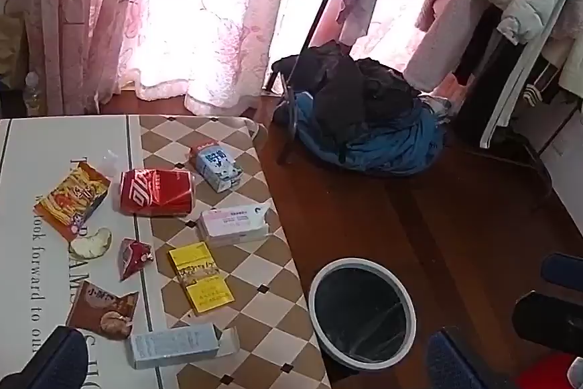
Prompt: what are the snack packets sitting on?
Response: they're on a table with a patterned covering, part of it in brown and cream checks.

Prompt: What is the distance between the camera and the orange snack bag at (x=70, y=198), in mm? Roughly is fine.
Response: 567

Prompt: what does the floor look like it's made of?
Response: dark reddish-brown wood

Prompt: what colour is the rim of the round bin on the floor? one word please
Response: white

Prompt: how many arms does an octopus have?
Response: an octopus has eight arms.

